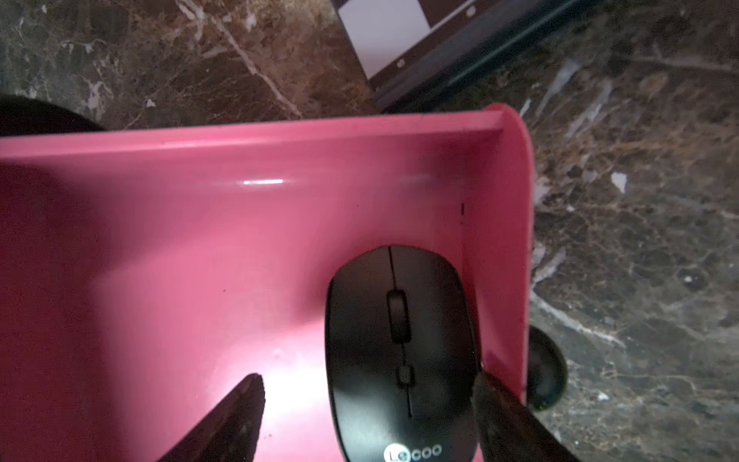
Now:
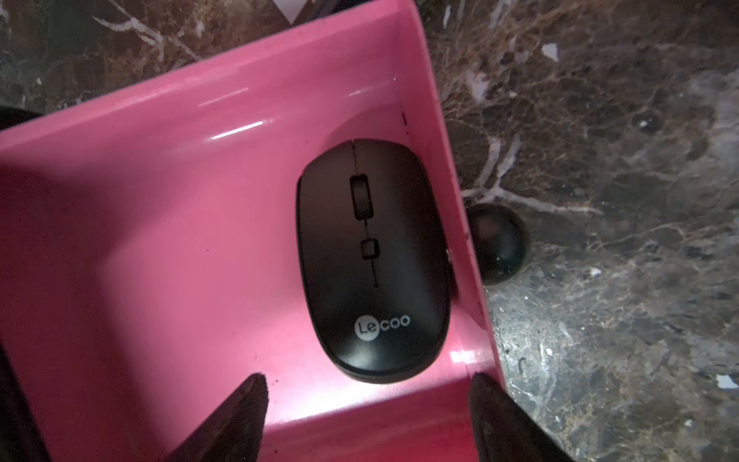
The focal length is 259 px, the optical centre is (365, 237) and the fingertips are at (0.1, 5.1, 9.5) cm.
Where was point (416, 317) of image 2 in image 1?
[448, 449]
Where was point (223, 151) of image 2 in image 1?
[257, 195]
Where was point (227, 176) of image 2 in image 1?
[260, 217]
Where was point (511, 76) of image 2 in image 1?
[574, 190]
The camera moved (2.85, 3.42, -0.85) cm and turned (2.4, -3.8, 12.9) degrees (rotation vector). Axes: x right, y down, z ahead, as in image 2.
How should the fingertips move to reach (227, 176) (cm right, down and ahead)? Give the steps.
Match in image 1: (260, 217)
Lens distortion: small
Corrected for the turn = (260, 217) rotated by (-2.4, 3.8, -12.9) degrees = (279, 250)
Parallax in y = 250 - 176 = 74 px
Pixels from centre = 250 - 237 = 13 px
Depth = (focal length * move down - pixels from centre * move ahead) / parallax = (259 * 3.42 - 13 * (-0.85)) / 74 = (885.78 - (-11.05)) / 74 = 896.83 / 74 = 12.1 cm
Right of the camera ≈ -6.5 cm
Down from the camera ≈ -2.7 cm
From the fingertips = (right, down, depth) - fingertips = (-6.5, -2.7, 12.1) - (0.1, 5.1, 9.5) = (-6.6, -7.8, 2.6) cm
Between the fingers? no
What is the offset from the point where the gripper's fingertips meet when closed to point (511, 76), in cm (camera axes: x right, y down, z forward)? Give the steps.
Match in image 1: (574, 190)
Lens distortion: small
Corrected for the turn = (574, 190) rotated by (-2.4, 3.8, -12.9) degrees = (586, 149)
Parallax in x = 586 - 511 = 75 px
Pixels from centre = 586 - 365 = 221 px
Depth = (focal length * move right - pixels from centre * move ahead) / parallax = (259 * 2.85 - 221 * (-0.85)) / 75 = (738.15 - (-187.85)) / 75 = 926 / 75 = 12.3 cm
Right of the camera ≈ 6.9 cm
Down from the camera ≈ -7.2 cm
From the fingertips = (right, down, depth) - fingertips = (6.9, -7.2, 12.3) - (0.1, 5.1, 9.5) = (6.8, -12.3, 2.8) cm
Between the fingers? no
